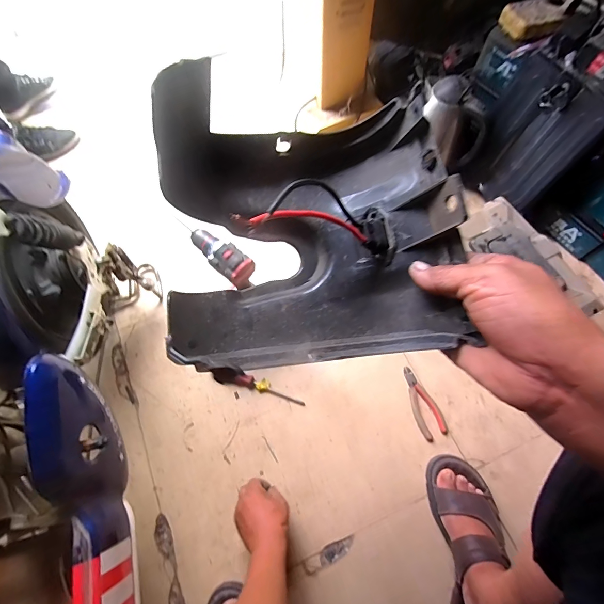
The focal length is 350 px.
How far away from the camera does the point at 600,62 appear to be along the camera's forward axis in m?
0.685

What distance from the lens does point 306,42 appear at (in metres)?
0.957

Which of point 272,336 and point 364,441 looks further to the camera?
point 364,441

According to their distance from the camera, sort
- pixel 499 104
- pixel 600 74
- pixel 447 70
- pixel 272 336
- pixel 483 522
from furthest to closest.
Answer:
pixel 447 70, pixel 499 104, pixel 600 74, pixel 483 522, pixel 272 336

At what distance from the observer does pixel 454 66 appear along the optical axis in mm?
979

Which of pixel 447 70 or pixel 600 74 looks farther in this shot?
pixel 447 70

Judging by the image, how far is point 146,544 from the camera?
65.9 centimetres

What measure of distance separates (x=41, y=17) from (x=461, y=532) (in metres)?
2.441

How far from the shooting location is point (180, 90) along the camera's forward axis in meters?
0.240

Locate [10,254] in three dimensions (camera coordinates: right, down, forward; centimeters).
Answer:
(-45.4, -7.4, 53.7)

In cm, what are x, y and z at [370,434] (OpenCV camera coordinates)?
(14.5, 28.0, 72.8)

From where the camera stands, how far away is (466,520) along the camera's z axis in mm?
609

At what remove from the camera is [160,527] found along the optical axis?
2.203 ft

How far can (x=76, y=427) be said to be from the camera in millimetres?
456

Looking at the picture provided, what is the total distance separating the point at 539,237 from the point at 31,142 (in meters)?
1.408

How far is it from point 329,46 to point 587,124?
0.613 meters

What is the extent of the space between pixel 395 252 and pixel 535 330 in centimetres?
12.9

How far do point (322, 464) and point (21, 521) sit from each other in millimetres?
483

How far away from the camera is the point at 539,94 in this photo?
2.419 ft

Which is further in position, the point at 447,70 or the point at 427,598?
the point at 447,70

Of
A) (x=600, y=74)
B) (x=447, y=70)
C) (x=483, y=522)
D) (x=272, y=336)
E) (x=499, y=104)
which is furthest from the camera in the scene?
(x=447, y=70)

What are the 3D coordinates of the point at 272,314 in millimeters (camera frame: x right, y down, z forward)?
(-26, 11, 303)

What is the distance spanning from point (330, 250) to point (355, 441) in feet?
1.745
